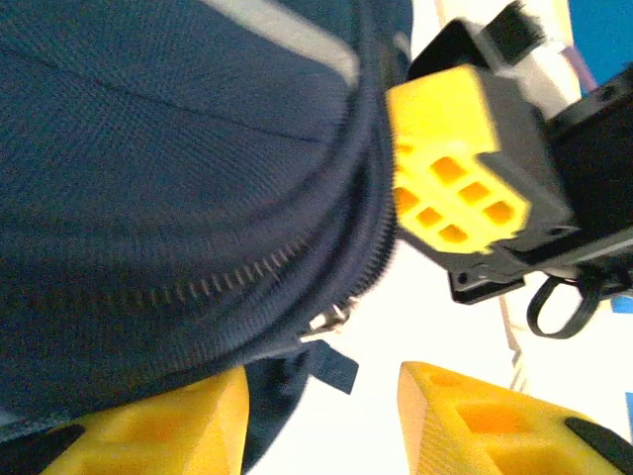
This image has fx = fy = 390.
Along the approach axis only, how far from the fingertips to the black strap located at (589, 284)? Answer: 2.5in.
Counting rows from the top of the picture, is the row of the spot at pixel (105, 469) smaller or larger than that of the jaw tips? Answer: Larger.
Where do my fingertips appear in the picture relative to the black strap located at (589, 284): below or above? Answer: Below.
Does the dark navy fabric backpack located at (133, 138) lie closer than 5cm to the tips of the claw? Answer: No.
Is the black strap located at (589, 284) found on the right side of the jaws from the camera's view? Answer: Yes.
